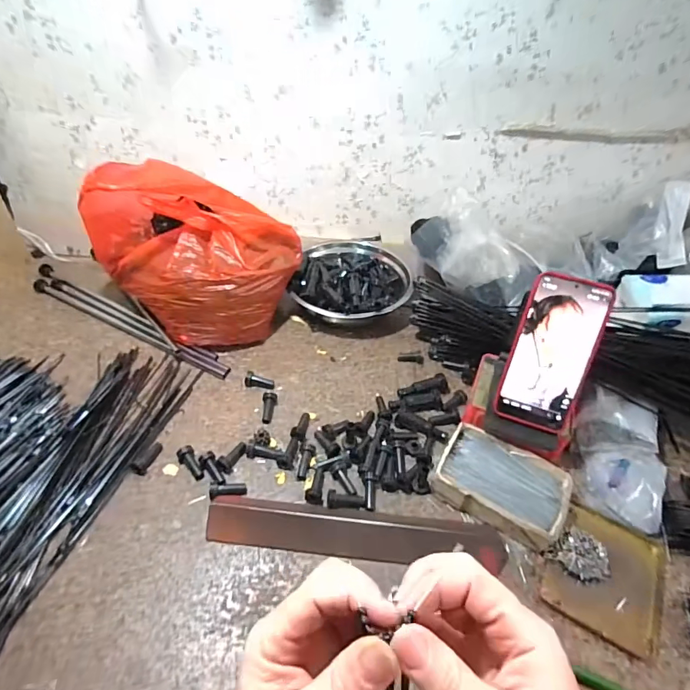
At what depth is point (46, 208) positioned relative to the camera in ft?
2.520

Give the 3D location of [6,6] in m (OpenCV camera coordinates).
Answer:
(-0.441, -0.440, 0.574)

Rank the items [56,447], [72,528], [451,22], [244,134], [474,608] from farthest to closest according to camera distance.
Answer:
[244,134], [451,22], [56,447], [72,528], [474,608]

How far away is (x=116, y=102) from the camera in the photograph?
659 millimetres

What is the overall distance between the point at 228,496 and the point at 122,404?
0.190 meters

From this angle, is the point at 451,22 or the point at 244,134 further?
the point at 244,134

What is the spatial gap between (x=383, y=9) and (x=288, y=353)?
0.472 meters

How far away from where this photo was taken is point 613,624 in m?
0.403

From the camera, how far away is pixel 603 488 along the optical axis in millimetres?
494

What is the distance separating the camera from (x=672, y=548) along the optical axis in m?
0.459

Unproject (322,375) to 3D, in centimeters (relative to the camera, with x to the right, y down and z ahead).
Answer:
(-3.1, 4.2, 61.2)

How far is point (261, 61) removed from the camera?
24.25 inches

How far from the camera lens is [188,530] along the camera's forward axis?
17.40 inches

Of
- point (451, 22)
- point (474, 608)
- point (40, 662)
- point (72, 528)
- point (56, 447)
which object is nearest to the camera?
point (474, 608)

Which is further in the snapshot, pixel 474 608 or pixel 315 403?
pixel 315 403

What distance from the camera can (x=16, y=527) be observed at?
0.427 meters

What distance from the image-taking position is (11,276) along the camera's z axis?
27.84 inches

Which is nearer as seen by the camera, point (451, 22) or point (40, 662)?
point (40, 662)

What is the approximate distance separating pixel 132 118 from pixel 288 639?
0.737 m

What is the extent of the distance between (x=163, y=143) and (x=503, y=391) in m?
0.626

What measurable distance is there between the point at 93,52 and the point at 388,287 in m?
0.540

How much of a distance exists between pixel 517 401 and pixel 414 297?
0.751 ft

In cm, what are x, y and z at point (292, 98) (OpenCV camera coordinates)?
(-7.7, -36.3, 65.0)
